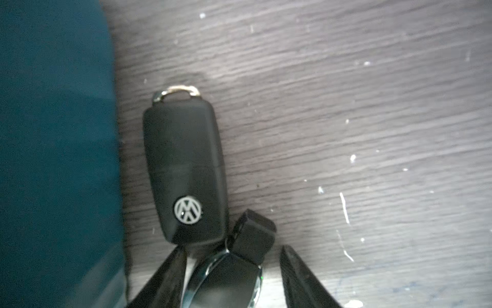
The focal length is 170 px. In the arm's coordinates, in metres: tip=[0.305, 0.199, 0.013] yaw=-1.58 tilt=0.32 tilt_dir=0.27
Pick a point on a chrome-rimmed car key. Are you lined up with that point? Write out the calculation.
Chrome-rimmed car key: pixel (226, 282)
Spot straight below the gripper: (240, 253)
Gap right in the picture ≈ -0.005 m
Gap up in the picture ≈ -0.003 m
Picture right, in the arm's axes = (cos(yaw), sin(yaw)) = (cos(-1.58), sin(-1.58)) = (-0.009, -1.000)
Picture up, in the arm's axes = (-sin(yaw), cos(yaw)) = (1.000, -0.009)
Move = gap right · picture right + gap up · picture up = -0.005 · (-0.009, -1.000) + (-0.003) · (1.000, -0.009) = (-0.003, 0.005) m
Goal = tip + move = (0.305, 0.199) + (-0.003, 0.005) = (0.302, 0.204) m
Distance to move = √((-0.003)² + 0.005²) = 0.006 m
Lined up (within 0.02 m)? 0.006 < 0.02, so yes
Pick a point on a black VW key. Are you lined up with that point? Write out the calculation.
Black VW key: pixel (186, 173)
Spot straight below the gripper: (240, 253)
Gap right in the picture ≈ -0.022 m
Gap up in the picture ≈ 0.045 m
Picture right, in the arm's axes = (cos(yaw), sin(yaw)) = (cos(-1.58), sin(-1.58)) = (-0.009, -1.000)
Picture up, in the arm's axes = (-sin(yaw), cos(yaw)) = (1.000, -0.009)
Move = gap right · picture right + gap up · picture up = -0.022 · (-0.009, -1.000) + 0.045 · (1.000, -0.009) = (0.045, 0.022) m
Goal = tip + move = (0.305, 0.199) + (0.045, 0.022) = (0.350, 0.221) m
Distance to move = √(0.045² + 0.022²) = 0.050 m
Lined up (within 0.02 m)? 0.050 ≥ 0.02, so no
